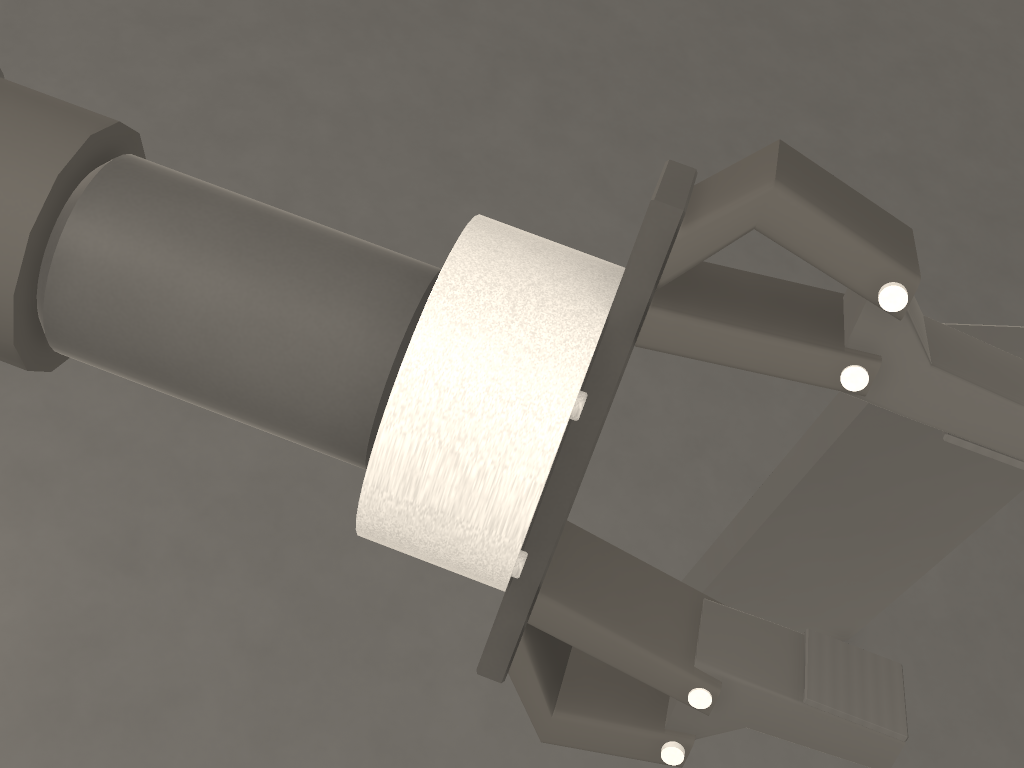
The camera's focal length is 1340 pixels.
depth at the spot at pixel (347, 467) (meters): 1.50
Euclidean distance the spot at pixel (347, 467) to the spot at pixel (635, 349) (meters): 0.42
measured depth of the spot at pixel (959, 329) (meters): 1.03
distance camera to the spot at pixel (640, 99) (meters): 1.96
